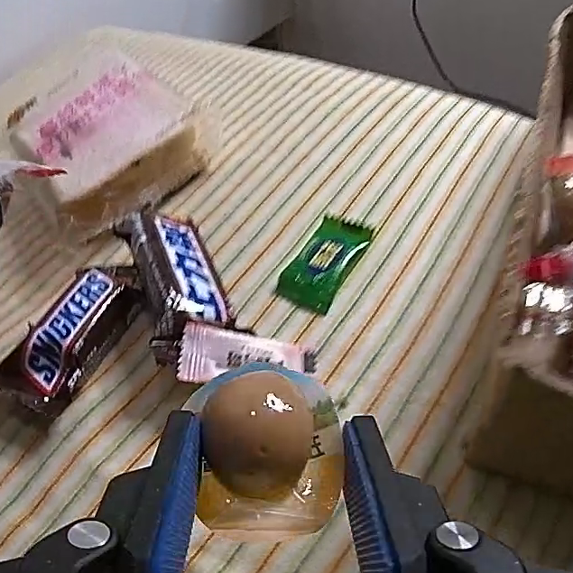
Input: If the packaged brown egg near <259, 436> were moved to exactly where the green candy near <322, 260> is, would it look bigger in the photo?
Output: no
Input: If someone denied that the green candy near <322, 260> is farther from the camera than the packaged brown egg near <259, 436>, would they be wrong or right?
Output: wrong
